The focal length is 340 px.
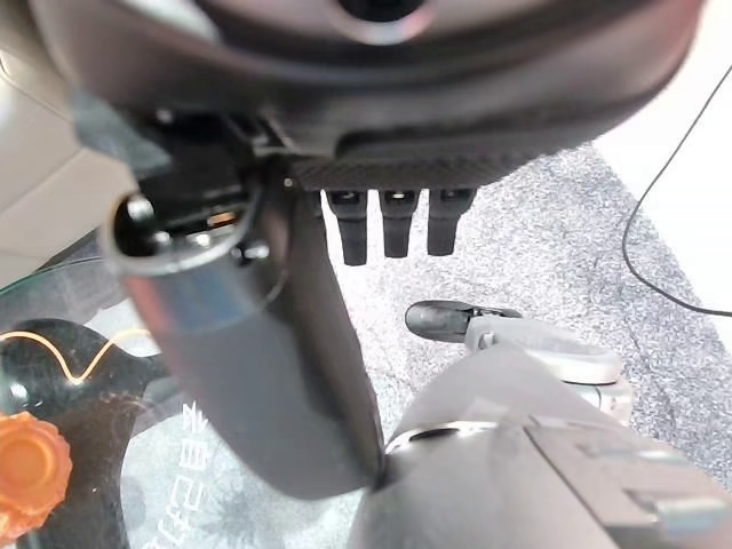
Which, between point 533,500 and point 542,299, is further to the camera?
point 542,299

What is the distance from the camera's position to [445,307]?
552mm

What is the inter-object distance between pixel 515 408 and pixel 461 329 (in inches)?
16.79

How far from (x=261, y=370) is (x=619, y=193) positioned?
0.645 metres

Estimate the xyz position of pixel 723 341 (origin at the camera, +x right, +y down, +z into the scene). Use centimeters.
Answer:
(50.8, 7.8, 48.0)

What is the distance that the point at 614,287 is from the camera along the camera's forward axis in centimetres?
52.3

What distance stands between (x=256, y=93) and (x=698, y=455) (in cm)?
69.0

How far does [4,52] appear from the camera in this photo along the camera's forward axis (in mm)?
406

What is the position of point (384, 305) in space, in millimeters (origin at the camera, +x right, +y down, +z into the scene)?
(37, 34, 589)

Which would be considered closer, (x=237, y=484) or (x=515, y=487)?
(x=515, y=487)

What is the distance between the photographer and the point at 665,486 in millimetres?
80

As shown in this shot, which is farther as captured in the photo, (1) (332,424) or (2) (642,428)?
(2) (642,428)

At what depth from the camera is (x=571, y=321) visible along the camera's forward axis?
1.739ft

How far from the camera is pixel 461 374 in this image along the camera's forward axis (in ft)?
0.575

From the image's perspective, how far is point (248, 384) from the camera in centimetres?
7.0

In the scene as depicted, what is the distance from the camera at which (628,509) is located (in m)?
0.073

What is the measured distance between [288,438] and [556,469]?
0.072 meters
